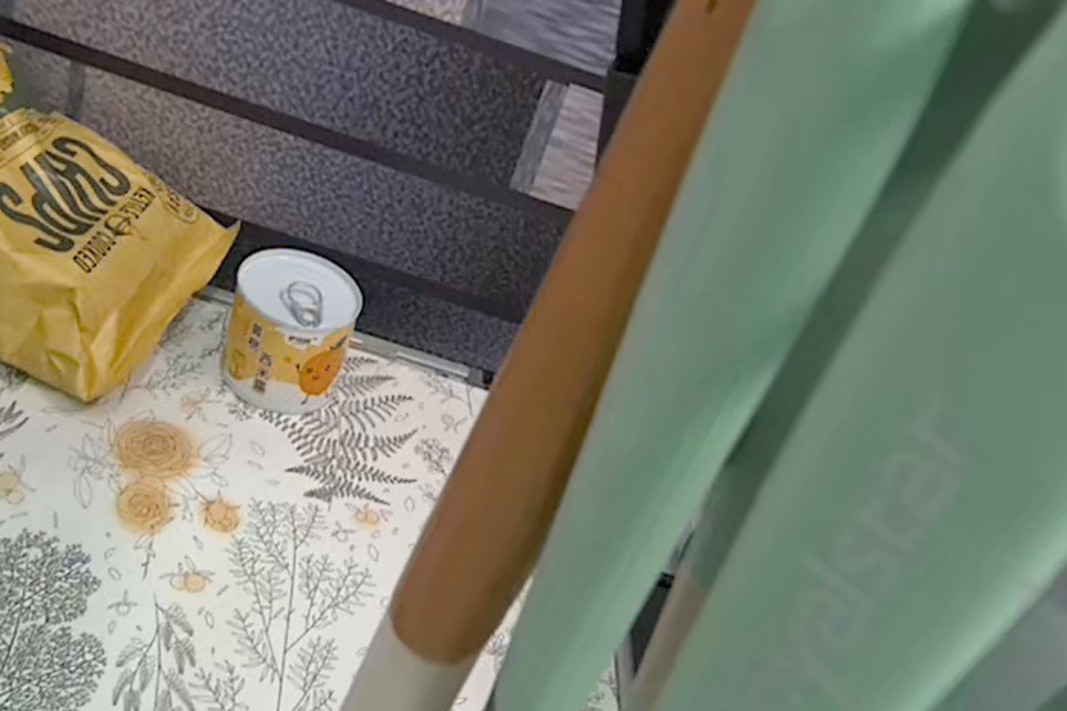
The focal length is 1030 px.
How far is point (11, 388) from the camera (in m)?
0.569
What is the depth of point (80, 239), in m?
0.604
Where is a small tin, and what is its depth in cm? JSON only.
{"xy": [297, 334], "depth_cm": 59.1}
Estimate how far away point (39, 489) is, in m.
0.519
